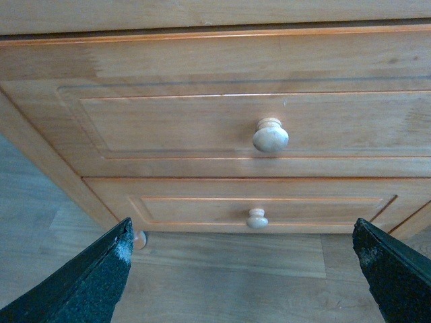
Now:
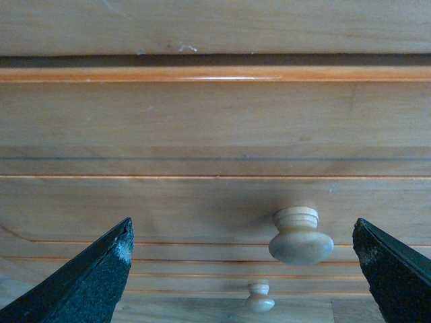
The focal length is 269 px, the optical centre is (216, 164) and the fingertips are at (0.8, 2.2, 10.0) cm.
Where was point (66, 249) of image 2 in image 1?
[126, 167]
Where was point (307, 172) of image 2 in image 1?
[270, 90]
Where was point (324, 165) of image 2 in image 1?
[277, 85]
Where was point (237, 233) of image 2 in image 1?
[236, 144]
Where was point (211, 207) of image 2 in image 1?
[220, 119]
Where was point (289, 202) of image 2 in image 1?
[264, 113]
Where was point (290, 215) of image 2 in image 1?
[265, 121]
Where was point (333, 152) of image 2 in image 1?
[280, 76]
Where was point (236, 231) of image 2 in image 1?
[236, 142]
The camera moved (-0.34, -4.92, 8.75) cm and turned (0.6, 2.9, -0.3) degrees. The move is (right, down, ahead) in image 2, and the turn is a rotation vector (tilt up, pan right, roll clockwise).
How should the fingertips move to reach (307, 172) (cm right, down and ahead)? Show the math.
In image 1: (270, 90)
Lens distortion: small
With the camera's turn undone = (270, 90) rotated by (-0.6, -2.9, 0.3) degrees = (256, 94)
Disparity in y = 94 - 172 = -78 px
Pixels from centre = 94 - 164 = -70 px
Depth = (focal length * move down - pixels from centre * move ahead) / disparity = (269 * (-4.92) - (-70) * 8.75) / (-78) = (-1323.48 - (-612.5)) / (-78) = -710.98 / (-78) = 9.1 cm
Right of the camera = (x - centre x) * depth / focal length = (307 - 216) * 9.1 / 269 = 3.1 cm
Down from the camera = (y - centre y) * depth / focal length = (172 - 164) * 9.1 / 269 = 0.3 cm
Offset = (right, down, depth) - fingertips = (3.1, 0.3, 9.1) - (0.8, 2.2, 10.0) = (2.3, -1.9, -0.9) cm
Is that point where the fingertips would close? no
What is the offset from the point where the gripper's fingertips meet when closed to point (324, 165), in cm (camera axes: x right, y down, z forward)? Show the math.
In image 1: (277, 85)
Lens distortion: small
With the camera's turn undone = (277, 85) rotated by (-0.6, -2.9, 0.3) degrees = (263, 89)
Disparity in y = 89 - 165 = -76 px
Pixels from centre = 89 - 164 = -75 px
Depth = (focal length * move down - pixels from centre * move ahead) / disparity = (269 * (-4.92) - (-75) * 8.75) / (-76) = (-1323.48 - (-656.25)) / (-76) = -667.23 / (-76) = 8.8 cm
Right of the camera = (x - centre x) * depth / focal length = (324 - 216) * 8.8 / 269 = 3.5 cm
Down from the camera = (y - centre y) * depth / focal length = (165 - 164) * 8.8 / 269 = 0.0 cm
Offset = (right, down, depth) - fingertips = (3.5, 0.0, 8.8) - (0.8, 2.2, 10.0) = (2.7, -2.2, -1.2) cm
Is that point where the fingertips would close? no
